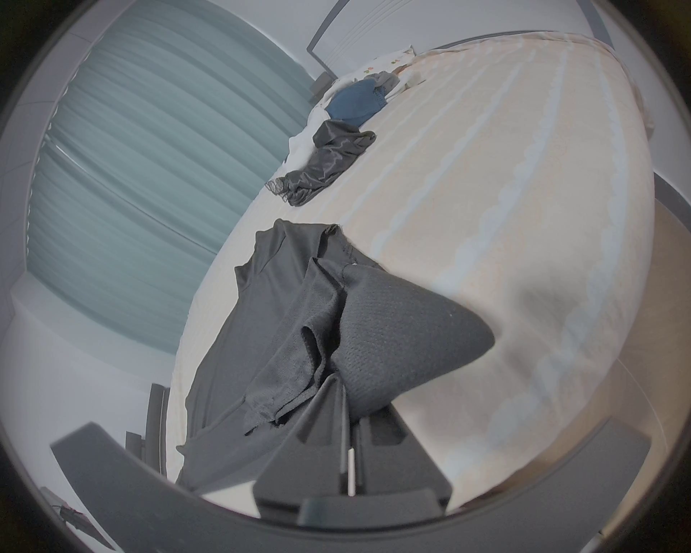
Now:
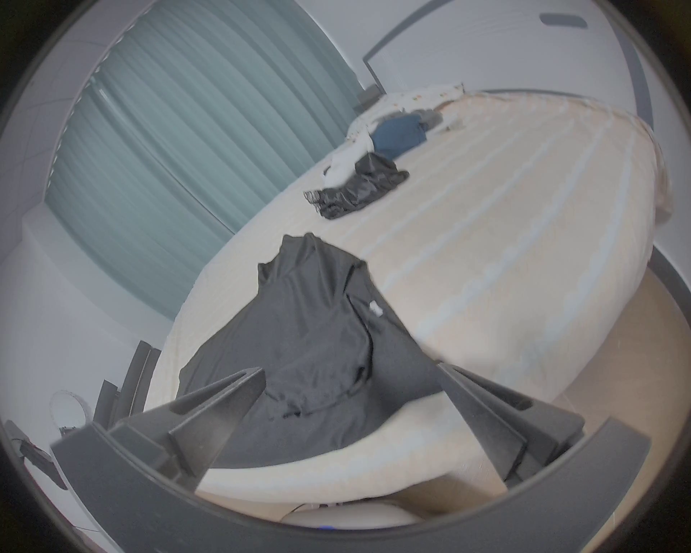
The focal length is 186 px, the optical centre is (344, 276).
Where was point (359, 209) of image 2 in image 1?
[328, 184]
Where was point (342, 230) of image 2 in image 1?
[314, 210]
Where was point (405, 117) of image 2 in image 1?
[358, 83]
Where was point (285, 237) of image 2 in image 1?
[257, 233]
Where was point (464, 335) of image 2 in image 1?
[502, 286]
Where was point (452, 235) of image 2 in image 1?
[442, 172]
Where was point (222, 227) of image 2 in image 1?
[204, 251]
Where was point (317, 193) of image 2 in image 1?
[280, 181]
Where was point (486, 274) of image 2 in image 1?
[502, 200]
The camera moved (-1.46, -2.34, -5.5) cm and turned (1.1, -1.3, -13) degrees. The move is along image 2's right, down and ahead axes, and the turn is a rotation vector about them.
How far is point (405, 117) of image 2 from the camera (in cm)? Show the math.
Match in image 1: (358, 83)
Lens distortion: too large to triangulate
Estimated depth ≈ 40.3 cm
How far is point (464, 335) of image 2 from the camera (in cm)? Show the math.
Match in image 1: (502, 286)
Lens distortion: too large to triangulate
Estimated depth ≈ 13.9 cm
